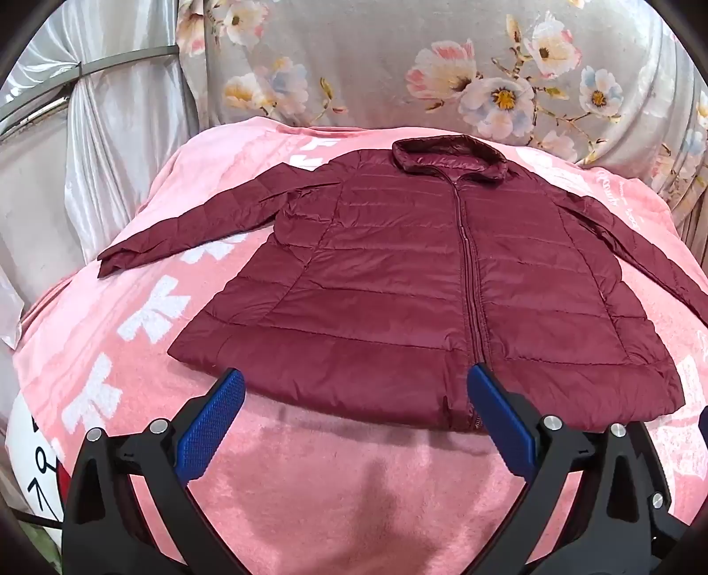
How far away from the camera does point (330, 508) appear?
133 millimetres

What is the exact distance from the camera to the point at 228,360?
0.189 m

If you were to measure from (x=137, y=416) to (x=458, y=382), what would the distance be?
277 mm

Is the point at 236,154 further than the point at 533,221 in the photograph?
Yes

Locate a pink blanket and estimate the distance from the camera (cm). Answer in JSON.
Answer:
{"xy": [332, 486], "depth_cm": 14.5}

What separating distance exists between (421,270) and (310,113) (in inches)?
26.13

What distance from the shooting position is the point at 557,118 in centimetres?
47.2

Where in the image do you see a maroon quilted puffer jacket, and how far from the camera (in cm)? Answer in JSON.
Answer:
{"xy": [398, 283], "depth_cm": 24.8}

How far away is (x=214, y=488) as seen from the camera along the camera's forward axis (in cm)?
13.8

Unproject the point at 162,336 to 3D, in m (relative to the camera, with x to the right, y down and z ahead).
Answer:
(-0.215, 0.056, 0.244)

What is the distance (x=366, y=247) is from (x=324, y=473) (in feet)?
0.754

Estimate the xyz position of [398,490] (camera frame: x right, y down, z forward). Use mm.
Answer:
(28, 133, 140)

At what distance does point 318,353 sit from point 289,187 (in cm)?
33.3

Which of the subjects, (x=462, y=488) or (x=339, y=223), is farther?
(x=339, y=223)

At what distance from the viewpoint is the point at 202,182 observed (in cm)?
54.5

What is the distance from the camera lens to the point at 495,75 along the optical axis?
0.446 m

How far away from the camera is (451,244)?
0.289 m

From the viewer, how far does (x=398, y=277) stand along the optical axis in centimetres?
25.4

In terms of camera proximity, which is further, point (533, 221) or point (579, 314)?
point (533, 221)
